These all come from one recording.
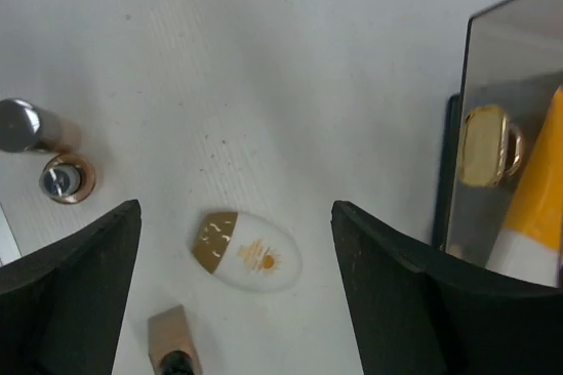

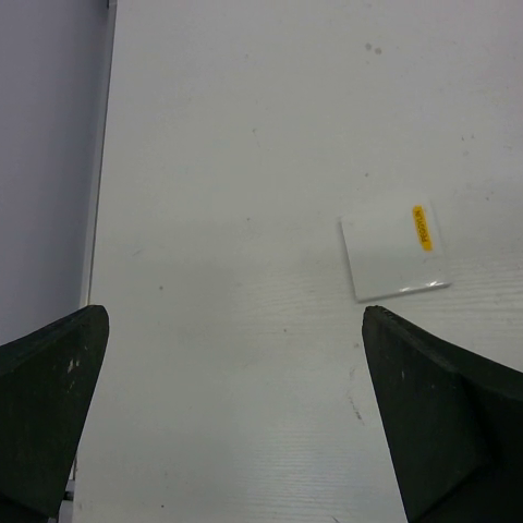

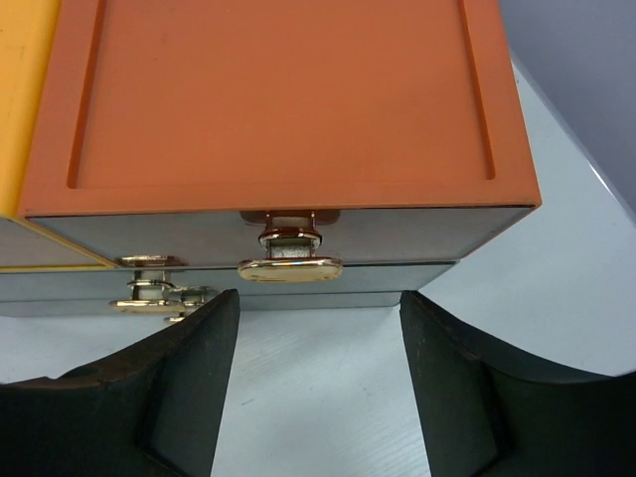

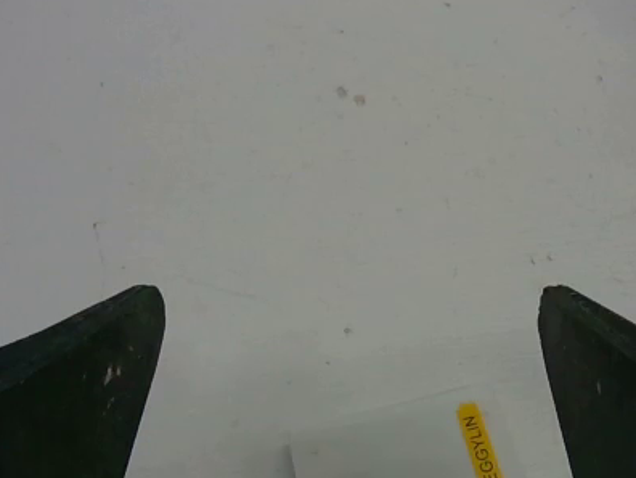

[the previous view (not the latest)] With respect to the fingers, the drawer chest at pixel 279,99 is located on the left.
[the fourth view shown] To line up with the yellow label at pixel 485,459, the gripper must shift right.
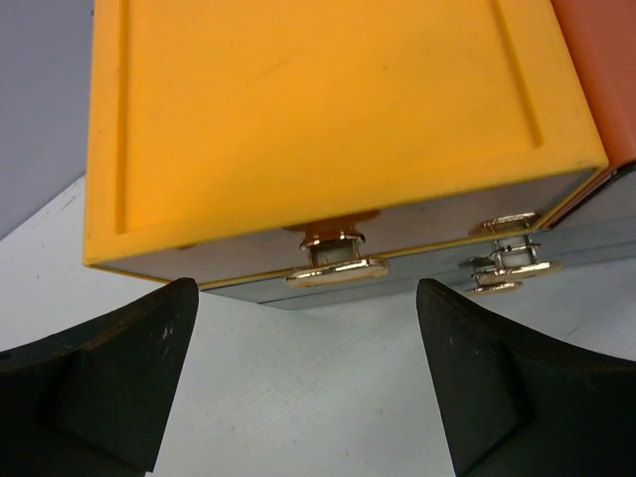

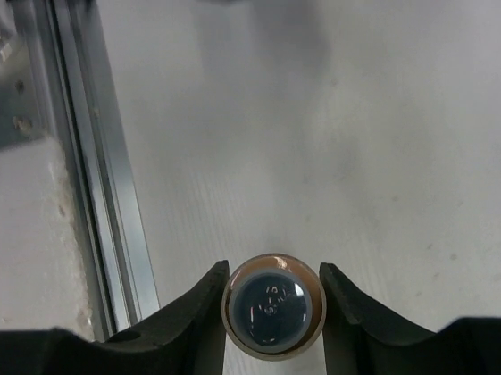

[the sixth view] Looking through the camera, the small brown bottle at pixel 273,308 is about 11 cm away.
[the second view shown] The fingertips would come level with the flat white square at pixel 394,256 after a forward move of 15 cm.
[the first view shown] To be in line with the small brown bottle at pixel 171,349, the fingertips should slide 4 cm to the left.
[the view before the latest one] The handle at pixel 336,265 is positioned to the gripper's right.
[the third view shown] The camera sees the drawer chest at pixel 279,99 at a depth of 13 cm.
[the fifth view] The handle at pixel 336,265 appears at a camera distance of 14 cm.
